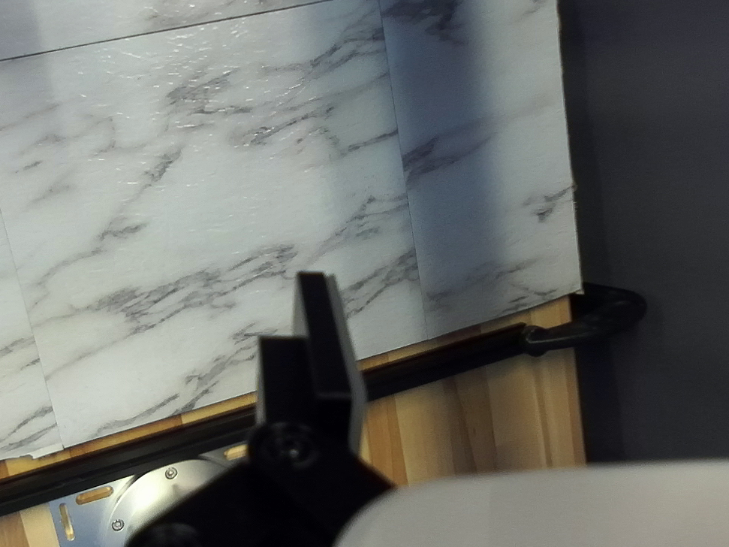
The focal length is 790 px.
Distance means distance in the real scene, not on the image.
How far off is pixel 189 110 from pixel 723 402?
1.582 ft

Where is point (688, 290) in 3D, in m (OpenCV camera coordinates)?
(0.253, 0.014, 0.692)

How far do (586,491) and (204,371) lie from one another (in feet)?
1.73

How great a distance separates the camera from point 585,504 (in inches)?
3.18

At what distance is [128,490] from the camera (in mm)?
573

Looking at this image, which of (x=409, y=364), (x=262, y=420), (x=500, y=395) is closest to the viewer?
(x=262, y=420)

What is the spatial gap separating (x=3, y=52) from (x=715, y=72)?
0.50 m

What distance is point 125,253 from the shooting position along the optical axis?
548 mm

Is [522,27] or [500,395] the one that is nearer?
[522,27]

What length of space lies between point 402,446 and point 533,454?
136 millimetres

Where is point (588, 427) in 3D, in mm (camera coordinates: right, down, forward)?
(201, 142, 774)

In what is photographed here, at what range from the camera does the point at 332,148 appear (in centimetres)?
60.8

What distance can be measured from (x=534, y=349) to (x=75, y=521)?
396 mm

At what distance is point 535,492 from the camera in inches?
3.22

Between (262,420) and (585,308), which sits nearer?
(262,420)

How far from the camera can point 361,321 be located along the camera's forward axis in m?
0.64

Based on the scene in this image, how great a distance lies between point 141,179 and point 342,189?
0.16 meters

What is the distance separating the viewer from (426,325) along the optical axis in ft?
2.20

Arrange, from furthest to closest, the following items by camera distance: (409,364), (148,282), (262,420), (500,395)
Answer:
(500,395), (409,364), (148,282), (262,420)

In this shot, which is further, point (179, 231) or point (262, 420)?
point (179, 231)

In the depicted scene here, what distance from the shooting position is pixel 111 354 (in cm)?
55.4

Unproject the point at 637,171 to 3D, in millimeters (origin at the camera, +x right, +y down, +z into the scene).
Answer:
(217, -82, 697)

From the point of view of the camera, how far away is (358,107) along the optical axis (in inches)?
24.10
